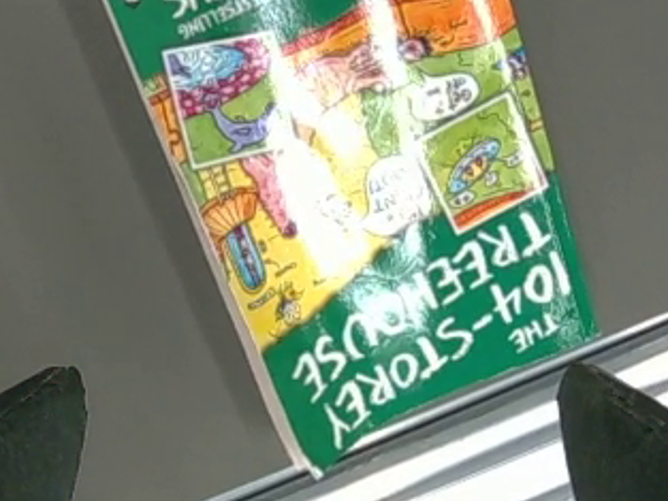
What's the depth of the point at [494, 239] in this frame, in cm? Approx. 30.8 centimeters.
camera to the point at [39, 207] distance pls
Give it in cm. Approx. 30.7 centimeters.
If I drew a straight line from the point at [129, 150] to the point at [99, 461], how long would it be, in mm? Approx. 126 millimeters.
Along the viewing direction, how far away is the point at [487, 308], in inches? Approx. 12.3 inches.
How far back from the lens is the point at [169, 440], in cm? Approx. 33.3 centimeters.
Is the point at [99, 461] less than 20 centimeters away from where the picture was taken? No.
